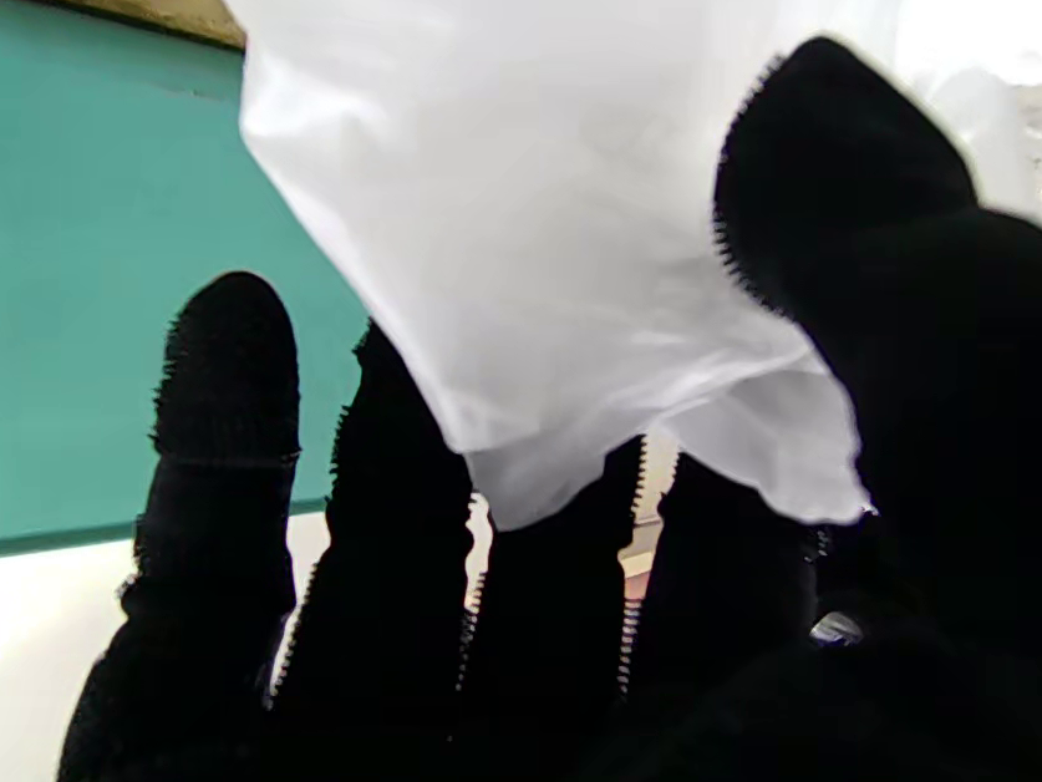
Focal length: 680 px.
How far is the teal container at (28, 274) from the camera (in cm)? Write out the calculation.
Real size ≈ 14.4 cm
Opposite edges: (53, 546), (123, 24)
Size in pixels = √((123 - 53)² + (546 - 24)²) = 527 px
Depth = focal length · real size / size in pixels = 680 · 14.4 / 527 = 18.6 cm
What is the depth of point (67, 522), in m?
0.186
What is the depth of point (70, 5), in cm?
18.1
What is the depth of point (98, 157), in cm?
18.5
